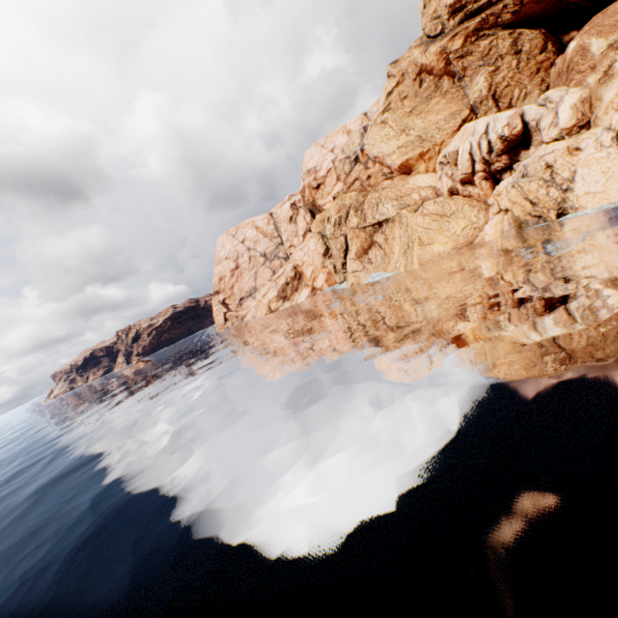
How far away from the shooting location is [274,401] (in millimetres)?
17531

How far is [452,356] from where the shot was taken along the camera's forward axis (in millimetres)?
13227

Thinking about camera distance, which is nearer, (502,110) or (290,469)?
(290,469)

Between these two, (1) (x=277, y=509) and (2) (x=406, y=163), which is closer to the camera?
(1) (x=277, y=509)

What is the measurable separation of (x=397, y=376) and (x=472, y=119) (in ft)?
143

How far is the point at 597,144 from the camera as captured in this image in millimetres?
27297

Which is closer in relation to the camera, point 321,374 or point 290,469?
point 290,469

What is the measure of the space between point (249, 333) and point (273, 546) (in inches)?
1769

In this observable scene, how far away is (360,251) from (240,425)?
39309 mm

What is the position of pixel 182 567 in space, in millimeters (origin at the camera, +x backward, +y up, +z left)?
(-8617, -7203, 3541)

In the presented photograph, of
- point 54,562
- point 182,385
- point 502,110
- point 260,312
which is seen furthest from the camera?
point 260,312

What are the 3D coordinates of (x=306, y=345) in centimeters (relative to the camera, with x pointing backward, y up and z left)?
(-2673, -313, 21)

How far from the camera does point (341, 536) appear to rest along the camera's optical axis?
7.36 meters

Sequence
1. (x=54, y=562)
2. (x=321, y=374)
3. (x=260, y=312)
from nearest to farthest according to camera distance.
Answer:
(x=54, y=562), (x=321, y=374), (x=260, y=312)

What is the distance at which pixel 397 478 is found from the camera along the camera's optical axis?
8266 mm

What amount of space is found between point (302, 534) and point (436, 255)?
37961 millimetres

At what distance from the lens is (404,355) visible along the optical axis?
15.6 m

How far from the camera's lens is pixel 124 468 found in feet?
58.8

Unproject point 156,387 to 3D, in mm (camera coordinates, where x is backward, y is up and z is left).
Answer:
(-40938, -10426, 20149)

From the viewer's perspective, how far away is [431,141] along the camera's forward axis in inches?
1795

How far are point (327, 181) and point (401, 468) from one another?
70251mm

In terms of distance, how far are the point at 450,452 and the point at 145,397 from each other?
38.6m

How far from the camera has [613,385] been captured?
26.3ft
